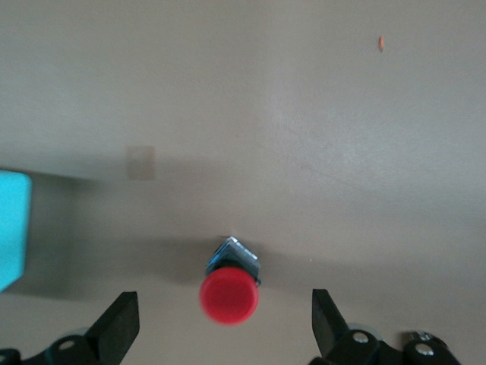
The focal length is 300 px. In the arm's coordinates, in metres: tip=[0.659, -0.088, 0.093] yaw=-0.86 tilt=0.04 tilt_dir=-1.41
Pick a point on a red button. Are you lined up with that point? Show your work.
Red button: at (229, 293)
Where the gripper would land: (228, 278)
Gap right in the picture ≈ 0.001 m
Gap up in the picture ≈ -0.010 m
Picture right, in the arm's axes = (cos(yaw), sin(yaw)) = (cos(-0.86), sin(-0.86)) = (0.652, -0.758)
Picture up, in the arm's axes = (-sin(yaw), cos(yaw)) = (0.758, 0.652)
Move = gap right * picture right + gap up * picture up = 0.001 * (0.652, -0.758) + (-0.010) * (0.758, 0.652) = (-0.007, -0.007) m
Target = tip + move = (0.659, -0.088) + (-0.007, -0.007) = (0.652, -0.095) m
Length of the move = sqrt((-0.007)^2 + (-0.007)^2) = 0.010 m
Lined up (within 0.02 m)? 0.010 < 0.02, so yes
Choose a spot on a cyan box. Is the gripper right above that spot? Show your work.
Cyan box: at (13, 226)
Where the gripper would land: (228, 278)
Gap right in the picture ≈ -0.170 m
Gap up in the picture ≈ 0.026 m
Picture right, in the arm's axes = (cos(yaw), sin(yaw)) = (cos(-0.86), sin(-0.86)) = (0.652, -0.758)
Picture up, in the arm's axes = (-sin(yaw), cos(yaw)) = (0.758, 0.652)
Move = gap right * picture right + gap up * picture up = -0.170 * (0.652, -0.758) + 0.026 * (0.758, 0.652) = (-0.091, 0.146) m
Target = tip + move = (0.659, -0.088) + (-0.091, 0.146) = (0.568, 0.058) m
Length of the move = sqrt((-0.091)^2 + 0.146^2) = 0.172 m
Lined up (within 0.02 m)? 0.172 >= 0.02, so no
